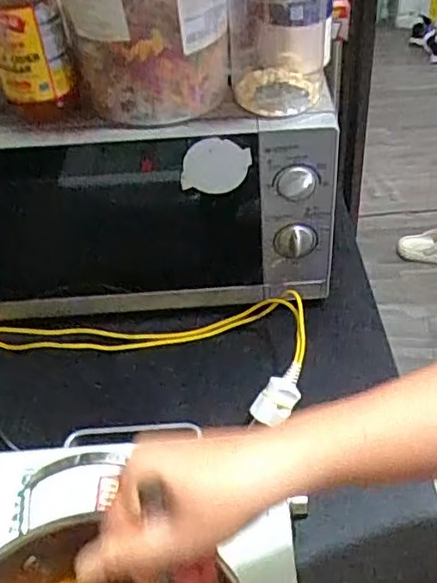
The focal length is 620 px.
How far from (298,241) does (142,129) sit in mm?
207

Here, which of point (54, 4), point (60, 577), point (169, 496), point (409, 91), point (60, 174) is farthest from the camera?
point (409, 91)

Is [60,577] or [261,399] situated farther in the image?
[261,399]

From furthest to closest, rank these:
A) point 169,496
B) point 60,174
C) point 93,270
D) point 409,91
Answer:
1. point 409,91
2. point 93,270
3. point 60,174
4. point 169,496

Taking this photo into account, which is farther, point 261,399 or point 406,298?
point 406,298

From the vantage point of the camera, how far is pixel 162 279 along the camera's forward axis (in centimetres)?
74.7

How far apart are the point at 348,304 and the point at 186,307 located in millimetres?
199

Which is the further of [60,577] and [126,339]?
[126,339]

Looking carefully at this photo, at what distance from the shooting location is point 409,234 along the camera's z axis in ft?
6.544

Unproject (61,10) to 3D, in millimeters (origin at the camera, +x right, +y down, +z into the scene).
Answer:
(-142, -256, 574)

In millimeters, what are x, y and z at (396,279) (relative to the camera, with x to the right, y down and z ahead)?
(557, -37, 1909)

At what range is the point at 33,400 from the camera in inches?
27.73

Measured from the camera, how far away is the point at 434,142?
2.384 m

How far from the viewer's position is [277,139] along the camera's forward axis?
608mm

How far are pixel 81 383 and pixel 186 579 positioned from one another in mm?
391

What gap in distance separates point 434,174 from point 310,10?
180.2 centimetres

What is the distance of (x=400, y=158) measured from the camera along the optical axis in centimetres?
240.2

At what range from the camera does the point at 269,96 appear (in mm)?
623

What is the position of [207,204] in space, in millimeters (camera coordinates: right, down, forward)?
(-11, -93, 664)

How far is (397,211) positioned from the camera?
2.125m

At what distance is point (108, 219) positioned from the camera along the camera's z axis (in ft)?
2.275

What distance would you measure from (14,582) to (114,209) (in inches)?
14.66

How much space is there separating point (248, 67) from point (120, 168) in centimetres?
17.4
